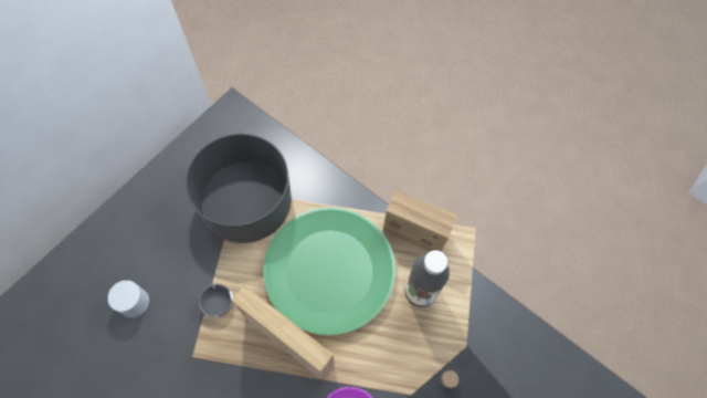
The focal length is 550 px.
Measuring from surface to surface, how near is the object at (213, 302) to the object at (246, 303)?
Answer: 24 mm
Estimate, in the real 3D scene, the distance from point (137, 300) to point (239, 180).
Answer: 262 mm
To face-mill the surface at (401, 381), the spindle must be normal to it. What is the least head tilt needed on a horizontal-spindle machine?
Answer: 90 degrees
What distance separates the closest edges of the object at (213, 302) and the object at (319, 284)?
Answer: 53 mm
